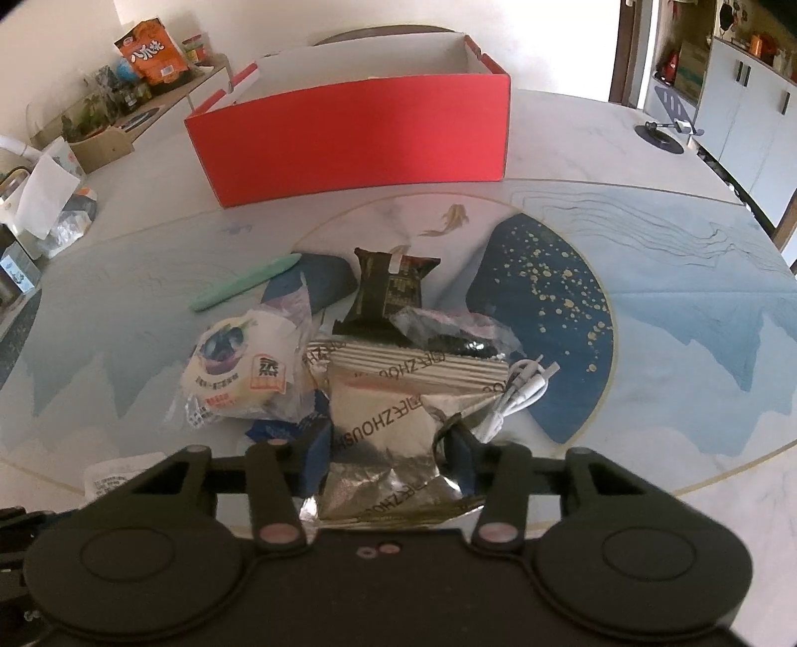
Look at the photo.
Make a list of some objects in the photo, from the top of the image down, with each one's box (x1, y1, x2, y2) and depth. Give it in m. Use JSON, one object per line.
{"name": "red cardboard box", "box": [185, 33, 510, 207], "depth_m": 0.251}
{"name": "black snack packet", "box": [333, 247, 440, 346], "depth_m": 0.211}
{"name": "green utility knife", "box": [190, 253, 301, 312], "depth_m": 0.262}
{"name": "clear plastic wrapper", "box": [167, 285, 315, 429], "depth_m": 0.160}
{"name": "clear plastic wrapper", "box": [390, 307, 523, 359], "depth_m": 0.160}

